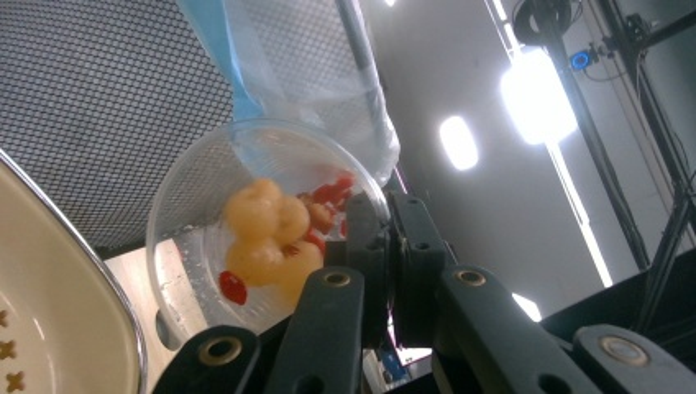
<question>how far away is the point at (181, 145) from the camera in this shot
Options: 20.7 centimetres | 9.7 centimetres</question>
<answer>20.7 centimetres</answer>
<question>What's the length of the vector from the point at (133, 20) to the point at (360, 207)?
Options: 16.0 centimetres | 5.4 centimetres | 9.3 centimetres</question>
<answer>16.0 centimetres</answer>
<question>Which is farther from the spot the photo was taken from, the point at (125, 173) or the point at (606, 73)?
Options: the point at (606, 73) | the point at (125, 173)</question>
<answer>the point at (606, 73)</answer>
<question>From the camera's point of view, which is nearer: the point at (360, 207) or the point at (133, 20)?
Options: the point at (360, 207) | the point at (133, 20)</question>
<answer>the point at (360, 207)</answer>
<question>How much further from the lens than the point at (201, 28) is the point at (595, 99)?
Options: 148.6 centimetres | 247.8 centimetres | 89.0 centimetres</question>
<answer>247.8 centimetres</answer>
